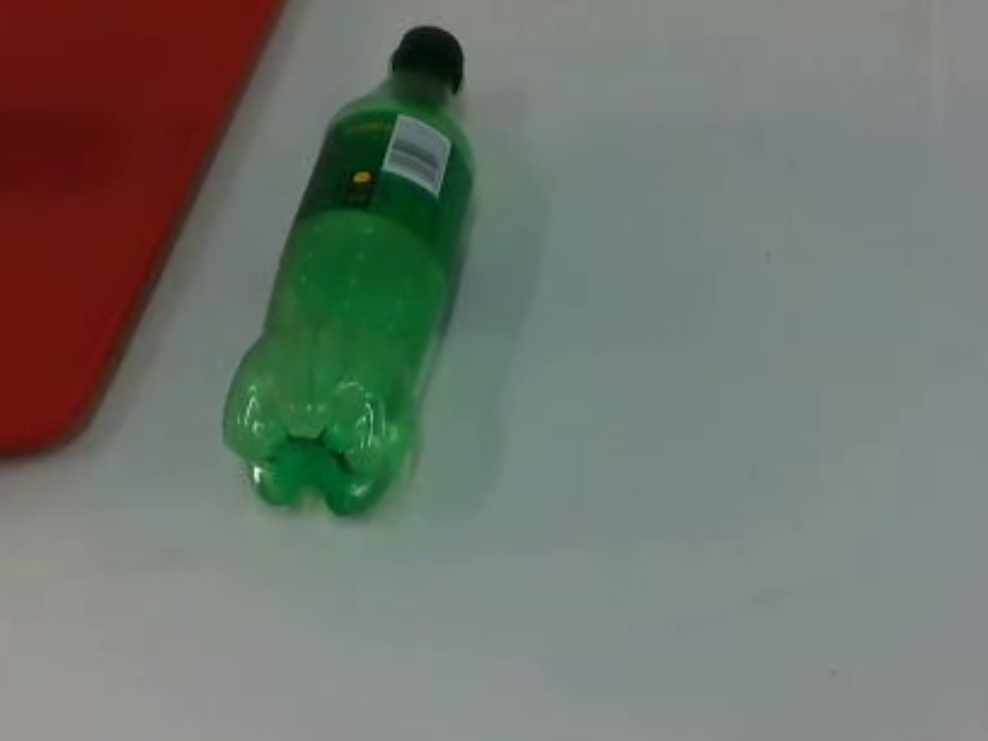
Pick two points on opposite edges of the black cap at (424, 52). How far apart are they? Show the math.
Real span ≈ 2.8 cm
Endpoints: (399, 43), (463, 66)
Apparent span = √((463 - 399)² + (66 - 43)²) = 68 px
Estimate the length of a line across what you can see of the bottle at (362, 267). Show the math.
Real span ≈ 6.1 cm
Endpoints: (285, 248), (451, 290)
Apparent span = √((451 - 285)² + (290 - 248)²) = 171 px
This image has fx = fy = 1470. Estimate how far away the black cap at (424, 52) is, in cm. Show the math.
Distance from the camera = focal length · real span / apparent span = 1470 · 2.8 / 68 = 60.5 cm
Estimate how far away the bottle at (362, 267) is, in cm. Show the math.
Distance from the camera = focal length · real span / apparent span = 1470 · 6.1 / 171 = 52.4 cm
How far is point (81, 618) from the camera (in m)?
0.484
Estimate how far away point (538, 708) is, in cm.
45.6
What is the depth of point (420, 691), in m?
0.461
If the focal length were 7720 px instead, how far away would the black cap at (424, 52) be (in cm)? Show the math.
Distance from the camera = focal length · real span / apparent span = 7720 · 2.8 / 68 = 317.9 cm
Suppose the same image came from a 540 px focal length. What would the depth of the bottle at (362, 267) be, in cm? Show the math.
Distance from the camera = focal length · real span / apparent span = 540 · 6.1 / 171 = 19.3 cm
